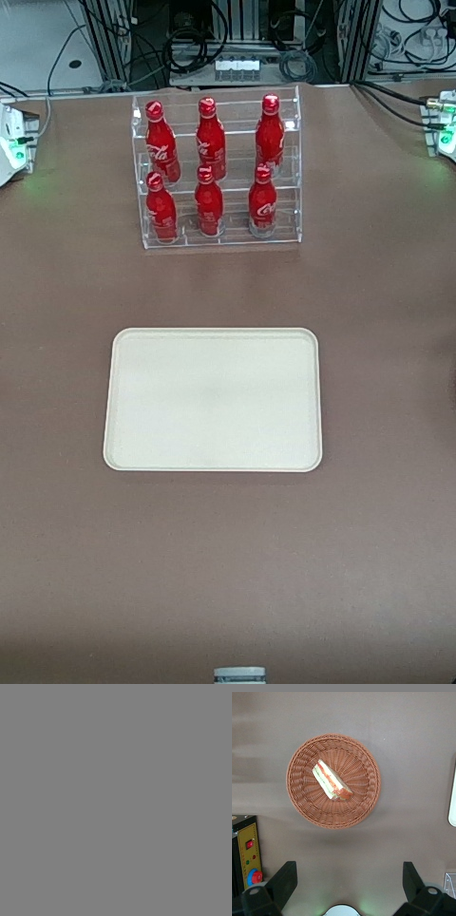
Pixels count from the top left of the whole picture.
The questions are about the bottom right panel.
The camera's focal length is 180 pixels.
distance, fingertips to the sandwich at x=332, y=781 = 37.4 centimeters
